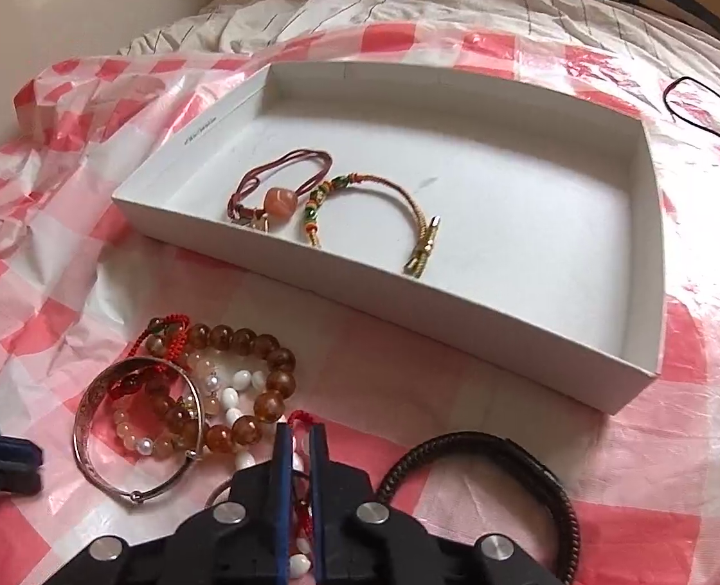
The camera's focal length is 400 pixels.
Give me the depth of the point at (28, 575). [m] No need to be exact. 0.08 metres
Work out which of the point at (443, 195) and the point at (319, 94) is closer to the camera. The point at (443, 195)
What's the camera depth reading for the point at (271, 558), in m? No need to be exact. 0.06 metres
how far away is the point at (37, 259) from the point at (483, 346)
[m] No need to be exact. 0.31 metres
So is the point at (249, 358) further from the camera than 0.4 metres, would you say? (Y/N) N
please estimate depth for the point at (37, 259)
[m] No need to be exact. 0.23 metres
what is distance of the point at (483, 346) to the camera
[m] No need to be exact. 0.14 metres
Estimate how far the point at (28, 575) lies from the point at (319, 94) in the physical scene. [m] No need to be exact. 0.36 metres
